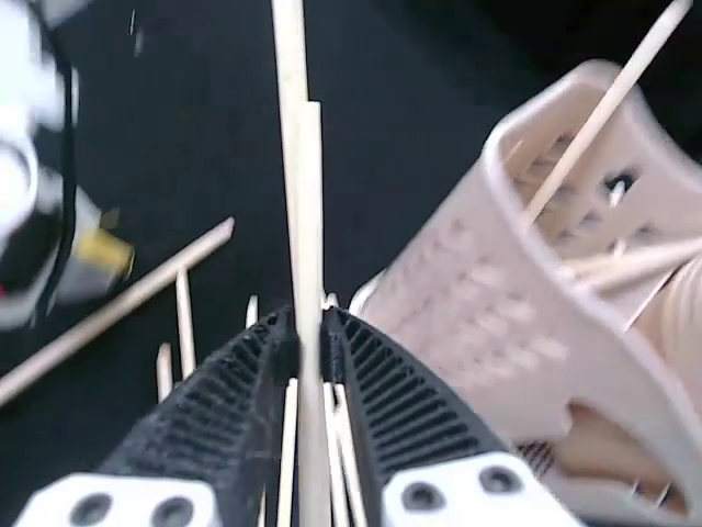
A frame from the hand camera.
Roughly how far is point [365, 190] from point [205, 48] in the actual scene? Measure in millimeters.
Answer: 137
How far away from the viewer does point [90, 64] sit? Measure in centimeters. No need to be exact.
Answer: 29
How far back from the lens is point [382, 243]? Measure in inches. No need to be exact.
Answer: 12
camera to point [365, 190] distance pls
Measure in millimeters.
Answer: 312
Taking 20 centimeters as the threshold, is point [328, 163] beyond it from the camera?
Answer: Yes
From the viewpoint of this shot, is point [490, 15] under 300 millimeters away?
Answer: No
